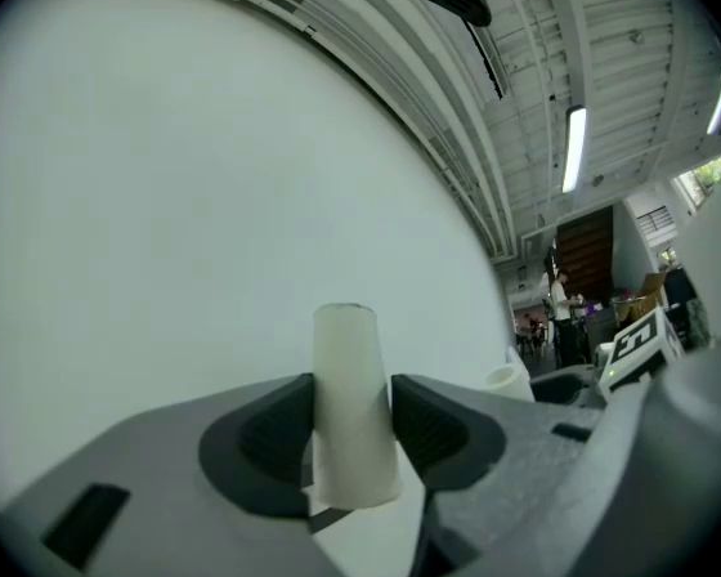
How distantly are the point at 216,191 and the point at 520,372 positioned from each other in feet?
1.453

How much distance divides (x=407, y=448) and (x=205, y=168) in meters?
0.361

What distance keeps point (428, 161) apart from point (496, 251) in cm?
250.0

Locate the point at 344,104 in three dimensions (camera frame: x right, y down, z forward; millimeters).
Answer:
(-58, -698, 564)

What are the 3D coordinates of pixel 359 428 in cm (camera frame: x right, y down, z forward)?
(0.0, 7.8, 9.5)

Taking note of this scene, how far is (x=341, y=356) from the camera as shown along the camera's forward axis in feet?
0.359

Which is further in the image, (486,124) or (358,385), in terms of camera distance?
(486,124)

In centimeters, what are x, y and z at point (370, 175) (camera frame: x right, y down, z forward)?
(2.9, -32.8, 51.4)

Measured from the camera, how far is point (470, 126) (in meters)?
1.054

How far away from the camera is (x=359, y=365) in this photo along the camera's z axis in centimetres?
10.9

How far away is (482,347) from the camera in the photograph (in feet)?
3.200

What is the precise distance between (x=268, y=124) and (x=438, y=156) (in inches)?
54.33

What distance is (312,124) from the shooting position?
0.386 m

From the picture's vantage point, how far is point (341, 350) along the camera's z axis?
110mm

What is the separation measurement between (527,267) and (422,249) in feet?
16.903

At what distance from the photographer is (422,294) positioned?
0.543 meters

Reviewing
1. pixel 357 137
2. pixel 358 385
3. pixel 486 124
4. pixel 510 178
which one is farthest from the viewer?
pixel 510 178

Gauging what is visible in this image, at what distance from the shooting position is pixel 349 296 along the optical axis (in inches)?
12.93

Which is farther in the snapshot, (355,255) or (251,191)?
(355,255)

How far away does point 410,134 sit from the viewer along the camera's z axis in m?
1.164

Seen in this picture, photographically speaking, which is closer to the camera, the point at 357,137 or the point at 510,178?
the point at 357,137

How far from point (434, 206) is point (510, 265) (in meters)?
4.405

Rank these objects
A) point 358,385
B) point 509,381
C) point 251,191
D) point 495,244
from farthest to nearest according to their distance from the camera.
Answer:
point 495,244, point 251,191, point 509,381, point 358,385
